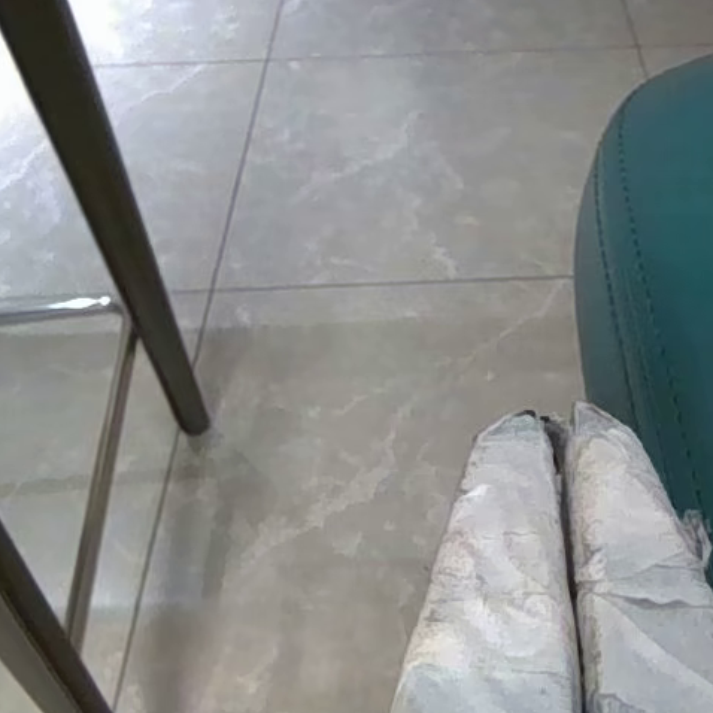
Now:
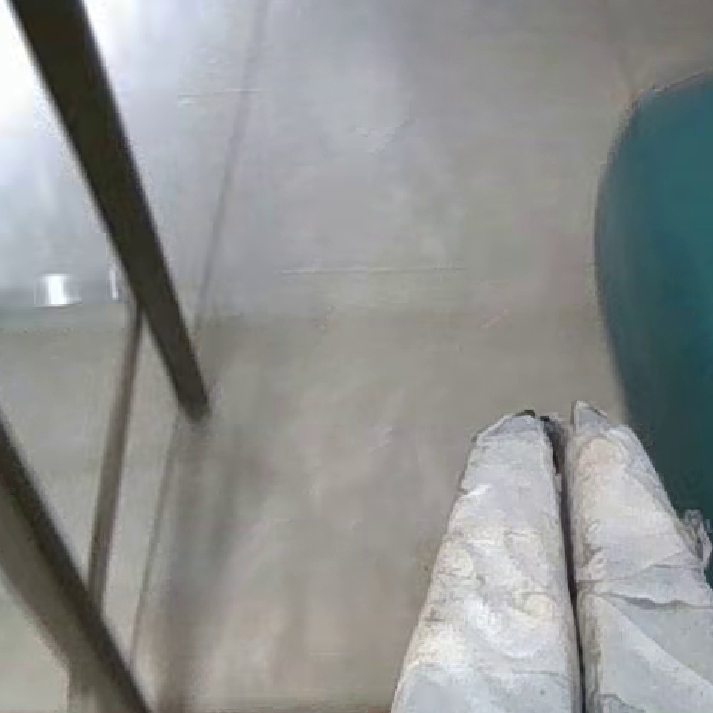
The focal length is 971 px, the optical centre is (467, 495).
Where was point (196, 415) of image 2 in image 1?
[193, 430]
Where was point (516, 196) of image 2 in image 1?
[532, 203]
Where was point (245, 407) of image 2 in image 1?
[245, 423]
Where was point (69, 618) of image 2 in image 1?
[32, 649]
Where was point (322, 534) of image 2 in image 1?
[321, 557]
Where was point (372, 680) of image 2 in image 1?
[367, 712]
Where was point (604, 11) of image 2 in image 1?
[626, 14]
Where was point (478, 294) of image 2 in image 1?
[489, 305]
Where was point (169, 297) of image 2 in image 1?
[163, 310]
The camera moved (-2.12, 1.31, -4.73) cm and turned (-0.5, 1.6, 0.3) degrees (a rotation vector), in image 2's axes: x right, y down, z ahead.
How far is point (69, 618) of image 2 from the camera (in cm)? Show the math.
Match in image 1: (32, 649)
Lens distortion: small
Corrected for the turn = (32, 649) rotated by (0.5, -1.6, -0.3) degrees = (0, 645)
Parallax in x = 0 - 69 = -69 px
Pixels from centre = 0 - 467 = -467 px
Depth = (focal length * move right - pixels from centre * move ahead) / parallax = (971 * (-2.12) - (-467) * (-4.73)) / (-69) = (-2058.52 - 2208.91) / (-69) = -4267.43 / (-69) = 61.8 cm
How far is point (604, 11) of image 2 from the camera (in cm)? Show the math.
Match in image 1: (626, 14)
Lens distortion: small
Corrected for the turn = (626, 14) rotated by (0.5, -1.6, -0.3) degrees = (596, 5)
Parallax in x = 596 - 604 = -8 px, too small to triangulate
Depth by eye ~ 172.4 cm
